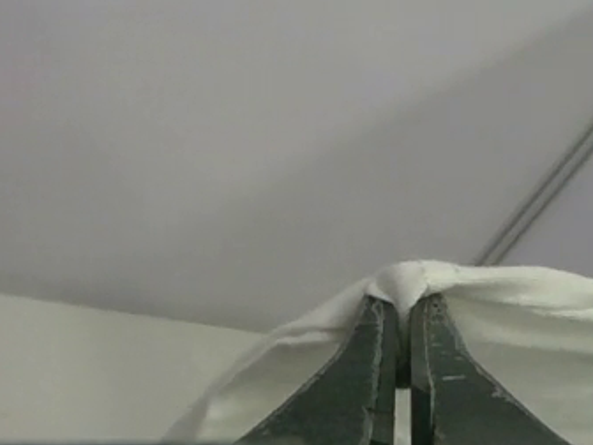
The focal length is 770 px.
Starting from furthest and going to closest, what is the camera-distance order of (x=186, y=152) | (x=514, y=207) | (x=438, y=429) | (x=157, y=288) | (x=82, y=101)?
(x=514, y=207)
(x=157, y=288)
(x=186, y=152)
(x=82, y=101)
(x=438, y=429)

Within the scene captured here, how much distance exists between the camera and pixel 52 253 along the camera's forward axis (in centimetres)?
94.9

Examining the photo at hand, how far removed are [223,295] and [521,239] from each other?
0.491 metres

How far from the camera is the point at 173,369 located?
99.0 cm

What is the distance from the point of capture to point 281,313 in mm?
1163

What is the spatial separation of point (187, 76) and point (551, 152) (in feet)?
1.937

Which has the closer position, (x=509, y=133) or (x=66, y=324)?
(x=66, y=324)

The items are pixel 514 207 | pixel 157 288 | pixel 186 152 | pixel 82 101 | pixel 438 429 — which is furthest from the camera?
pixel 514 207

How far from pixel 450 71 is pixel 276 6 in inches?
10.47

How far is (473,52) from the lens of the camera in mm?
975

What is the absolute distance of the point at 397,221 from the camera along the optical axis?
3.699ft

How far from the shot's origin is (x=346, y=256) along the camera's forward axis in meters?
1.135

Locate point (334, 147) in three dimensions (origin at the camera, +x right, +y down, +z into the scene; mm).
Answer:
(52, -97, 995)

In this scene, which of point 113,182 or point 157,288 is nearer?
point 113,182

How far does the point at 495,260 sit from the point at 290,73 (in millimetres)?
536

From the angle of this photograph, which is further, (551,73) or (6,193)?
(551,73)

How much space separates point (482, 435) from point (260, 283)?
103.0cm

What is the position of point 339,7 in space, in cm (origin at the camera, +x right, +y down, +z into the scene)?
(5.1, -24.4, 87.1)

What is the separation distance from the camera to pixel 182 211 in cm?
97.5

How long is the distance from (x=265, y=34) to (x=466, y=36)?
27.0 cm

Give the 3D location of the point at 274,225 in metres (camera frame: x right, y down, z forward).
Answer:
(-0.025, 0.003, 1.045)

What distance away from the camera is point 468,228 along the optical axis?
1.197 m

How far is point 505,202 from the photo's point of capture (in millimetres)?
1188
